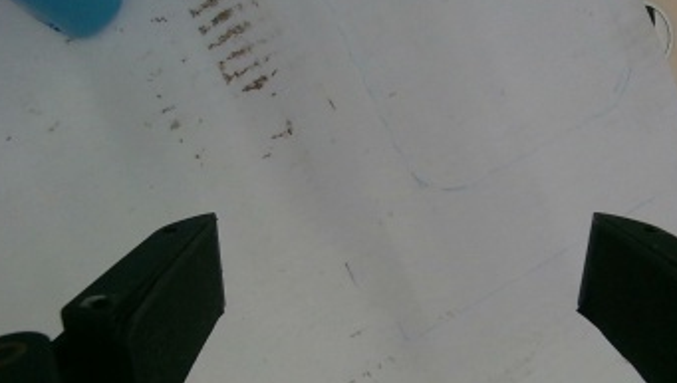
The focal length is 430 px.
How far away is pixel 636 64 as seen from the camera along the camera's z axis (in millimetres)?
291

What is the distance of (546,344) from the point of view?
28.3 cm

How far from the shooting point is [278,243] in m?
0.268

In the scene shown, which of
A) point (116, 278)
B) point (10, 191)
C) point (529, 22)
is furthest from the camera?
point (529, 22)

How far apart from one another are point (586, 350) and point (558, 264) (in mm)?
64

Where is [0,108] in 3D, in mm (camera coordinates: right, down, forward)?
(-192, -47, 255)

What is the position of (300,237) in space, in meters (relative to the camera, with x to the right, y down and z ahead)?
(-0.023, 0.029, 0.269)

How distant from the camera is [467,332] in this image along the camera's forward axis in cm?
27.8

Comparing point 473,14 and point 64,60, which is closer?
point 64,60

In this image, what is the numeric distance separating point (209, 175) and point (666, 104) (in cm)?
31.3

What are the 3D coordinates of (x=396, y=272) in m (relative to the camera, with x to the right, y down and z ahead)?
(0.037, 0.053, 0.274)

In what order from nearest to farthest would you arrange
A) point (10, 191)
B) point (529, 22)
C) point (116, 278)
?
1. point (116, 278)
2. point (10, 191)
3. point (529, 22)

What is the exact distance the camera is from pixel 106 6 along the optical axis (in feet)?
0.800

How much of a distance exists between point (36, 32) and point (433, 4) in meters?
0.236

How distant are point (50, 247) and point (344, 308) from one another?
177 mm

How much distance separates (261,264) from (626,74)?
278mm

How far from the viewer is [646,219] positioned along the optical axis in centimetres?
29.1

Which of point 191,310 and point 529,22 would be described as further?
point 529,22

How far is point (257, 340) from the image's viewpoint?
0.875 ft

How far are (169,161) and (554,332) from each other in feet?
0.900

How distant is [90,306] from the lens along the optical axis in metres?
0.062

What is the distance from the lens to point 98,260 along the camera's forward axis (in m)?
0.259

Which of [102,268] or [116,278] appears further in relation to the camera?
[102,268]
